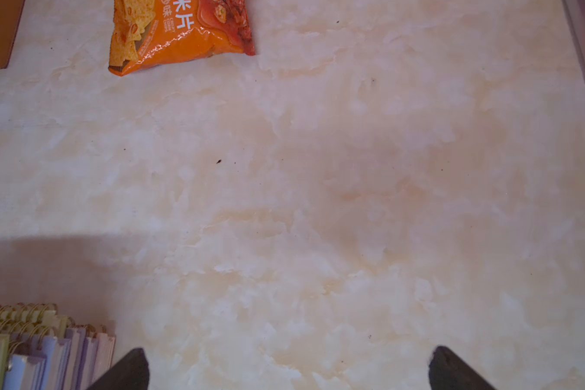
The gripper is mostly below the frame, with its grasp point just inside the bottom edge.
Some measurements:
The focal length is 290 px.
Which side of the fingers is the orange snack packet on, and how far over? 10.4 cm left
wrist cam says up or down from the gripper axis for the orange snack packet? Up
Compute the distance along the gripper's forward axis from the finger tips to the orange snack packet. 26.1 cm
